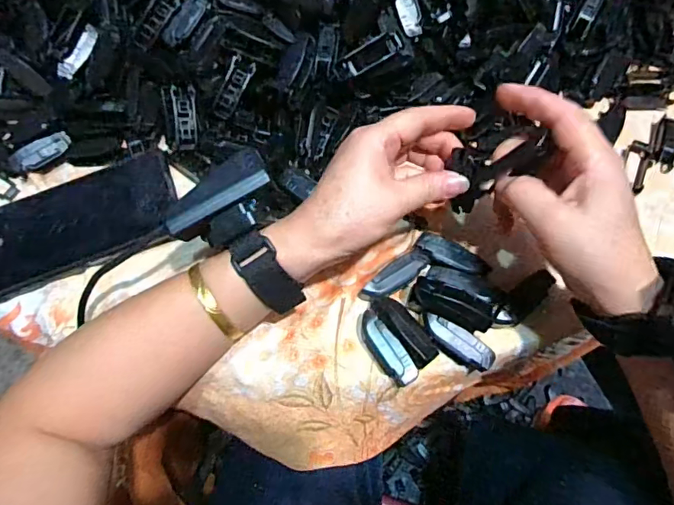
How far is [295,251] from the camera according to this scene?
286mm

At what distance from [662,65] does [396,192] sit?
30.7 centimetres

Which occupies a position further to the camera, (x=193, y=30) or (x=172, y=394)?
(x=193, y=30)

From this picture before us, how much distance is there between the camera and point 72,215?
372 mm

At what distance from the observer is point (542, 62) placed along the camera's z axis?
410 mm

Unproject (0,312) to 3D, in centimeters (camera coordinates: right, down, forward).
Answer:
(-25.3, 4.5, 35.7)

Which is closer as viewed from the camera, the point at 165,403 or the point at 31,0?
the point at 165,403

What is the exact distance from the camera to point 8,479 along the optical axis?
264mm

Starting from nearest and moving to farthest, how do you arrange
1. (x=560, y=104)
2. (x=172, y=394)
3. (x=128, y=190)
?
(x=560, y=104), (x=172, y=394), (x=128, y=190)

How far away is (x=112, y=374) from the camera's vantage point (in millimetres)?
289

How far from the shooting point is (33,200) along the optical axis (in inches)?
14.90

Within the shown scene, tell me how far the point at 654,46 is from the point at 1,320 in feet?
1.872

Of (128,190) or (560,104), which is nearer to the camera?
(560,104)

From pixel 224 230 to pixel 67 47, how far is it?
238mm

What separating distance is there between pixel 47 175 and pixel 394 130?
291 mm

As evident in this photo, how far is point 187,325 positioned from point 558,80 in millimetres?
355

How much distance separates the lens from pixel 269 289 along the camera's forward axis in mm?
300

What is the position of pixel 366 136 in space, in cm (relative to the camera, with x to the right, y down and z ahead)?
(1.8, -7.0, 29.5)

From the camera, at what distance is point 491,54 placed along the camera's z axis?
401 mm

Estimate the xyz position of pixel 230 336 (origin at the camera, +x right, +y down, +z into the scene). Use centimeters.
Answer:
(-6.9, 5.5, 31.5)

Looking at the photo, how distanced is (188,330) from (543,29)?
36.7 cm

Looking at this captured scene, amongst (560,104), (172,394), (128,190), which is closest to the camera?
(560,104)

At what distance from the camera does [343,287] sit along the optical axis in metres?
0.349
